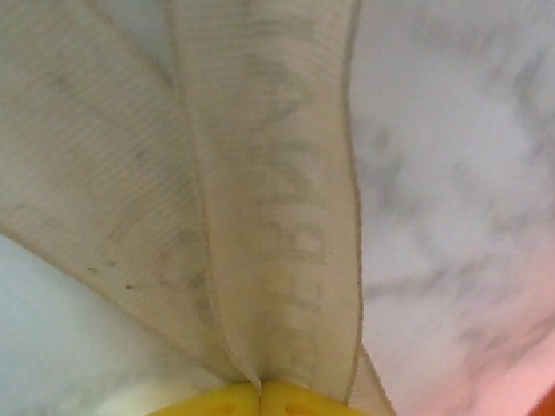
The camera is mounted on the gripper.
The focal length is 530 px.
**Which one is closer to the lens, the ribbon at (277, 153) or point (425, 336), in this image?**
the ribbon at (277, 153)

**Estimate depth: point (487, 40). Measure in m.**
0.067 m

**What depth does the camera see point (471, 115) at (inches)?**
2.8 in

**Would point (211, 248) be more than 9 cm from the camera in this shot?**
no

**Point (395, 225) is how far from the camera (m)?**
0.077 m

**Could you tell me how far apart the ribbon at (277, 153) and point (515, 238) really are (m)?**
0.045 m

